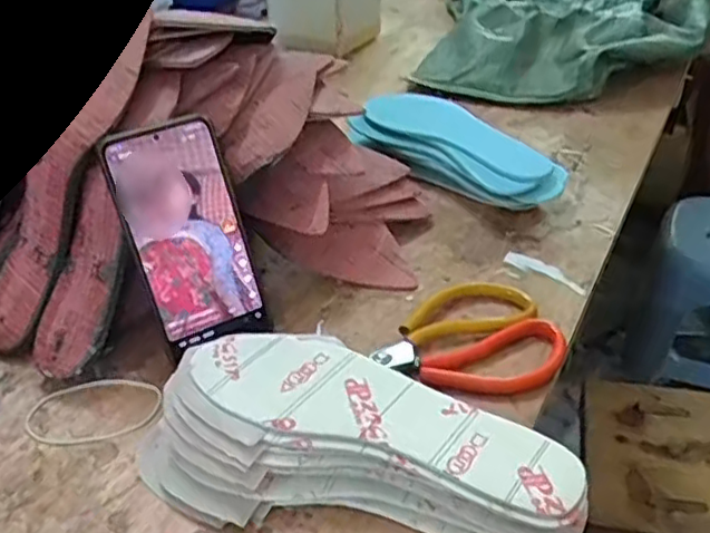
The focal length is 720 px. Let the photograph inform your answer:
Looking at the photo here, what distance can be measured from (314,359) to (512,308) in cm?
17.0

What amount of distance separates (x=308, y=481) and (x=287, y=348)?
3.47 inches

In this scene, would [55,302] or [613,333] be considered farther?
[613,333]

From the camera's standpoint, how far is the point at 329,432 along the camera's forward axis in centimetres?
39.5

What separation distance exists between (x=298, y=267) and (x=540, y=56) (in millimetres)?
433

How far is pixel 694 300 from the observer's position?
1.301m

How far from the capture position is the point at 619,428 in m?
0.758

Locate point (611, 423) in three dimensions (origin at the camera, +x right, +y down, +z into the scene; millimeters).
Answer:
(272, 166, 760)

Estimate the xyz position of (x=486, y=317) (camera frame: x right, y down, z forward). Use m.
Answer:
(0.098, 0.038, 0.532)

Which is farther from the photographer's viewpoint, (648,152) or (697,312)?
(697,312)

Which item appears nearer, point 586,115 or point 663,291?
point 586,115

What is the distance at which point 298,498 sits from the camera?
1.310ft

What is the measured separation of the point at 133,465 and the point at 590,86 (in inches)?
24.16

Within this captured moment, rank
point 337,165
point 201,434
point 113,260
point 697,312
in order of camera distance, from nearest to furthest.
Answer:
point 201,434 < point 113,260 < point 337,165 < point 697,312

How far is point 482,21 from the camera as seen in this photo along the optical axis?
882mm

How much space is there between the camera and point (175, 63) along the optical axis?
0.511 m

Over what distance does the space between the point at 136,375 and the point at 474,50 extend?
22.21 inches

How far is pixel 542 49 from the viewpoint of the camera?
0.833m

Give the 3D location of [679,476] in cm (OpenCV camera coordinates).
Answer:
(32.2, 20.9, 71.3)

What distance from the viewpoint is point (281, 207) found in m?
0.561

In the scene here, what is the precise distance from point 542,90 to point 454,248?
29.4 cm

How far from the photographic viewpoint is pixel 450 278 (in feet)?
1.866

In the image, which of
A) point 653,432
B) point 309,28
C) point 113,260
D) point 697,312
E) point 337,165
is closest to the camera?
point 113,260
